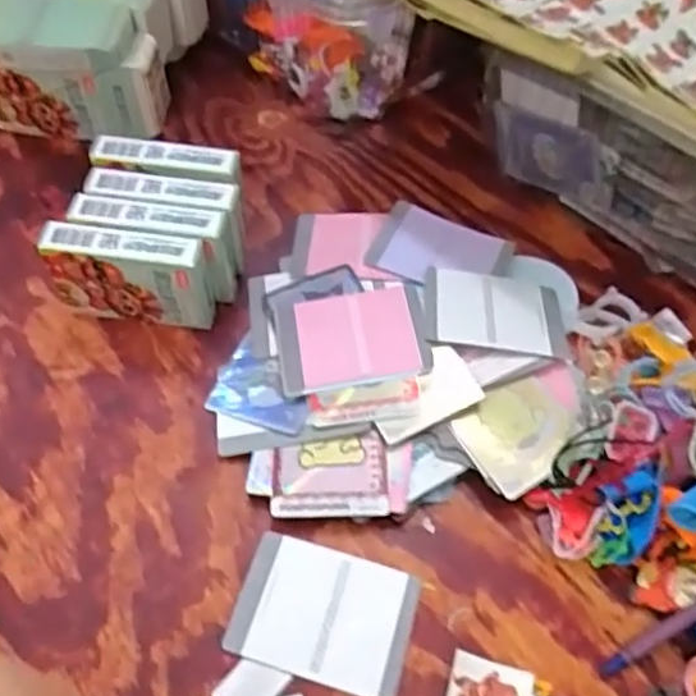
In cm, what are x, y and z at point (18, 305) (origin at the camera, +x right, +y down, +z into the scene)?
(-21.4, -2.8, 47.4)

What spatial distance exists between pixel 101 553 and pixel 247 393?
118mm

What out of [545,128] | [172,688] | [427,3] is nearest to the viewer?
[172,688]

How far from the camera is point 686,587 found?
1.229 ft

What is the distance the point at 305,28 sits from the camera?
22.28 inches

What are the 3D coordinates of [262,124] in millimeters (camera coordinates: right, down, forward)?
(-68, -178, 579)

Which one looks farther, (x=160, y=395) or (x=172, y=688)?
(x=160, y=395)

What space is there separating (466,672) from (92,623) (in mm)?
187

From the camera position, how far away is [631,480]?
0.376 meters

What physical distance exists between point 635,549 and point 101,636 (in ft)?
0.889

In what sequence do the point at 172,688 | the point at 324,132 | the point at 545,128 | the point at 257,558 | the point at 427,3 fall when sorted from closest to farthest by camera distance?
the point at 172,688, the point at 257,558, the point at 427,3, the point at 545,128, the point at 324,132

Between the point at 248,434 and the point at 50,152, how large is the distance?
11.33 inches

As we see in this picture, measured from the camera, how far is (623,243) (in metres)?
0.509

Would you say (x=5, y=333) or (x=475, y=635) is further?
(x=5, y=333)

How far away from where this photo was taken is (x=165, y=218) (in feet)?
1.418

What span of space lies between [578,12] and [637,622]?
363 mm

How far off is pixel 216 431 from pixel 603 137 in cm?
30.1

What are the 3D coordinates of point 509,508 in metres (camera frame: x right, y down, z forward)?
(0.090, 0.089, 0.405)

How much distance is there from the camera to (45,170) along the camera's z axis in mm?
532

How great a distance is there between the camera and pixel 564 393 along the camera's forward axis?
436 millimetres

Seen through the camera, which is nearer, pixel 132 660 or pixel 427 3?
pixel 132 660

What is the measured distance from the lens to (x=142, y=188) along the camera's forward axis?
443mm

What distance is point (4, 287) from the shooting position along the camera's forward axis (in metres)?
0.479
